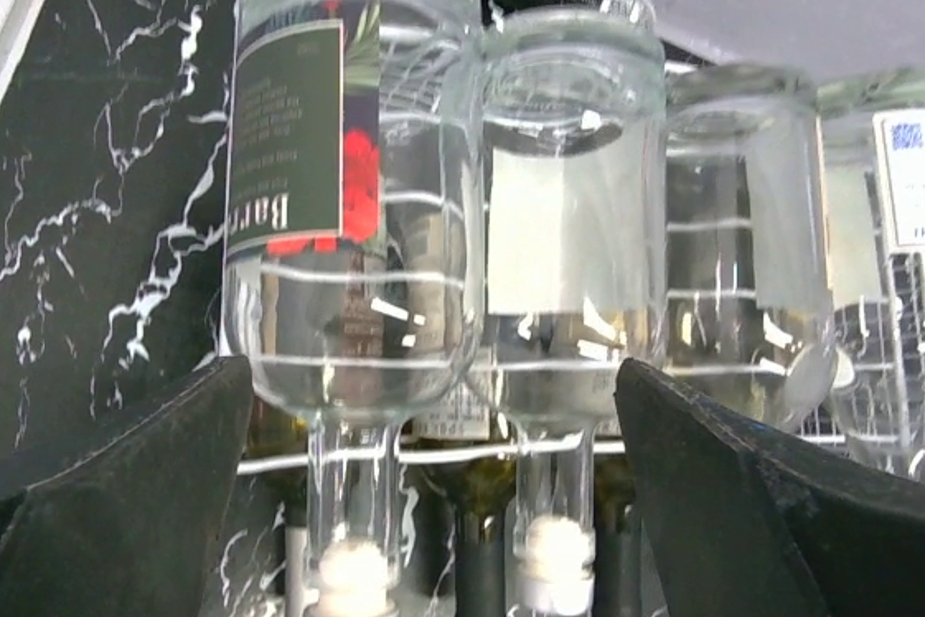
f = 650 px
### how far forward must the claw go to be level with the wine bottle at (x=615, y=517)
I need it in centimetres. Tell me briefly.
Roughly 6.2 cm ahead of the tips.

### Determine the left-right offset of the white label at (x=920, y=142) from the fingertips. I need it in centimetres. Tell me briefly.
About 22.5 cm to the right.

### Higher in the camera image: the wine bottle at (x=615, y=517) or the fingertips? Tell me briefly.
The fingertips are higher in the camera image.

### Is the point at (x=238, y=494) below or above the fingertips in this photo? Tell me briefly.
In the photo, the point at (x=238, y=494) is below the fingertips.

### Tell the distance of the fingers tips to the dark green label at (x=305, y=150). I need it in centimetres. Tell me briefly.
The fingertips are 8.7 cm from the dark green label at (x=305, y=150).

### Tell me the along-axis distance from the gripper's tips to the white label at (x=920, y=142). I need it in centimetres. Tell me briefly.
Something like 16.5 cm.

